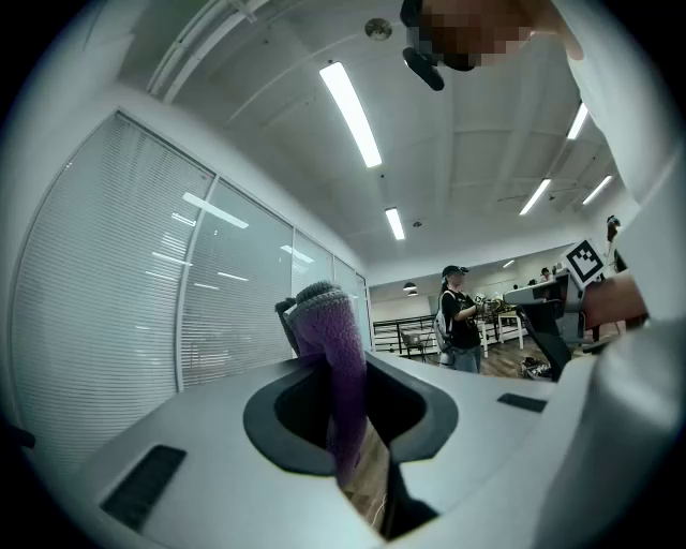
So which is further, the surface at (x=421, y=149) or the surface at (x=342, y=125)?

surface at (x=421, y=149)

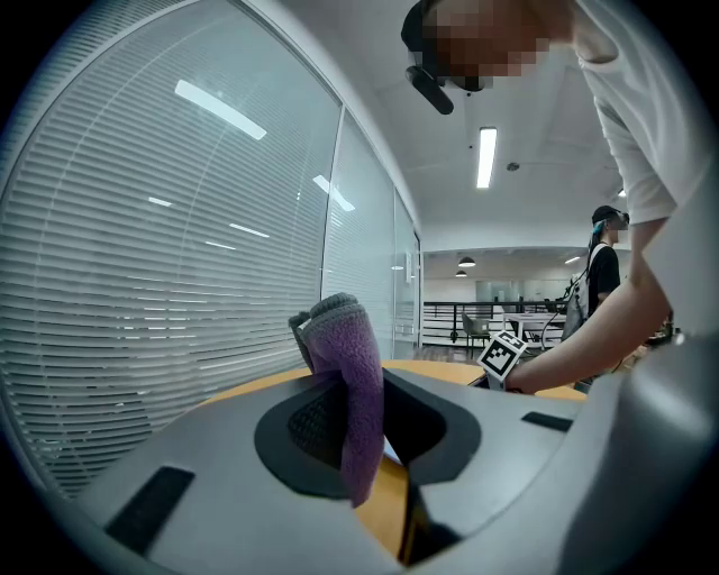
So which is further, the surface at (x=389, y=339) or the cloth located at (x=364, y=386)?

surface at (x=389, y=339)

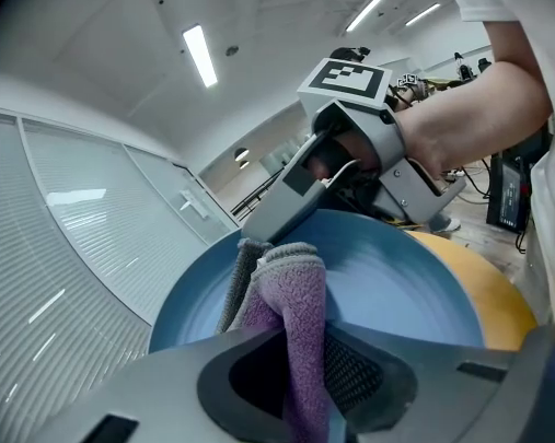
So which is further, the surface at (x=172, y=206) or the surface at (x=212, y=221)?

surface at (x=212, y=221)

